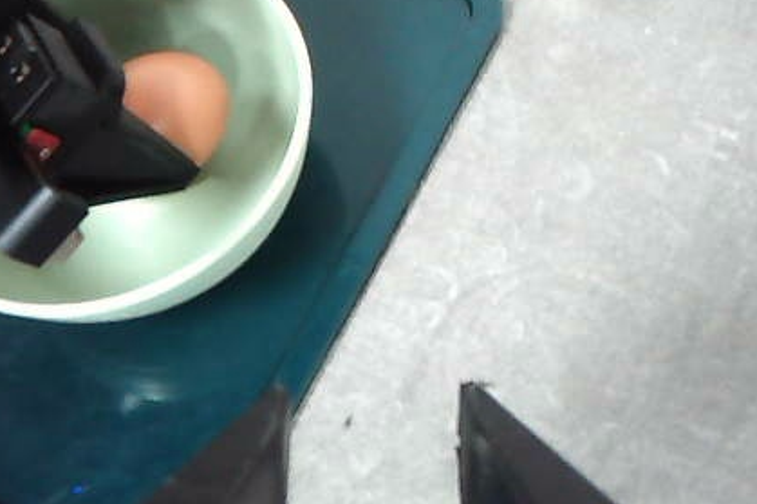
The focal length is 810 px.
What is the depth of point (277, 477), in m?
0.107
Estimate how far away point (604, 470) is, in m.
0.257
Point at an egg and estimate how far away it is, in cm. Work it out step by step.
Position in the image: (177, 91)
Edge pixels: (134, 58), (225, 130)
Span in pixels = sqrt((225 - 134)^2 + (130 - 58)^2) = 116 px
True span ≈ 3.8 cm
Depth = focal length * true span / span in pixels = 810 * 3.8 / 116 = 26.5 cm
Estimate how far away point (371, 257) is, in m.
0.284
